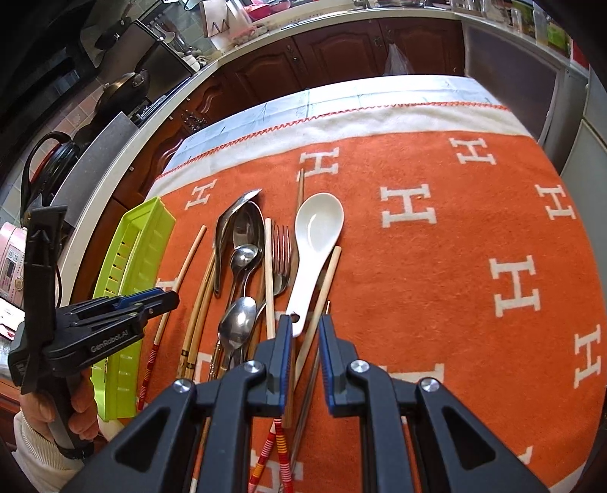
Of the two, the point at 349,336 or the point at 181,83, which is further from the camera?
the point at 181,83

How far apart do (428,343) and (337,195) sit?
149 mm

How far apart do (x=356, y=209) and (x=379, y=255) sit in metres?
0.05

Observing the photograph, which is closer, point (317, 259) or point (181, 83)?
point (317, 259)

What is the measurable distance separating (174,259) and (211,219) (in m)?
0.07

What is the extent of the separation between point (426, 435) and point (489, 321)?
0.378ft

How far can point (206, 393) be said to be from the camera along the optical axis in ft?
0.23

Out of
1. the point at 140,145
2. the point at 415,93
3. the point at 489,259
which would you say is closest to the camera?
the point at 489,259

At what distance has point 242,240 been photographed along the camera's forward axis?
8.17 inches

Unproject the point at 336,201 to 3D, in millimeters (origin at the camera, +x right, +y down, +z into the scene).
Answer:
(27, -50, 188)

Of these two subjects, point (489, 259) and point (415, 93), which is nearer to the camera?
point (489, 259)

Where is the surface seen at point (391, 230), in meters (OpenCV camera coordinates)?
(0.069, -0.025, 0.175)

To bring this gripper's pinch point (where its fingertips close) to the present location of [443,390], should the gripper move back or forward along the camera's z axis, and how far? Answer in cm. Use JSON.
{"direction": "back", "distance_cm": 6.9}

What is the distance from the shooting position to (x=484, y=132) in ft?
0.59

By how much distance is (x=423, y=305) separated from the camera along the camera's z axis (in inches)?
5.60

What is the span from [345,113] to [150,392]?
1.398 feet

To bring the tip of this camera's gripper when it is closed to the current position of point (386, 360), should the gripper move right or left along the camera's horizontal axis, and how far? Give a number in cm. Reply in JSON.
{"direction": "right", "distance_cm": 5.3}

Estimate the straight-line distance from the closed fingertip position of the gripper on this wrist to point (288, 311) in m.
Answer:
0.02

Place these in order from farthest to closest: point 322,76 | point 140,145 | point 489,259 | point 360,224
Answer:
point 322,76
point 140,145
point 360,224
point 489,259

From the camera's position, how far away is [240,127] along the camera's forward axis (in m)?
0.37

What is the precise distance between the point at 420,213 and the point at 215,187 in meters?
0.26

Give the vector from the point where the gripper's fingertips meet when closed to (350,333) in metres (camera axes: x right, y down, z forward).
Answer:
(0.031, 0.013, 0.023)

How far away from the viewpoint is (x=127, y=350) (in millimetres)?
198

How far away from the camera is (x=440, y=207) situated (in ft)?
0.55

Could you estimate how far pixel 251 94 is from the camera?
0.89 metres

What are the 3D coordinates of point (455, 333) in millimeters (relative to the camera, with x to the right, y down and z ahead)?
(101, 48, 125)

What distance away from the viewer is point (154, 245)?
256 mm
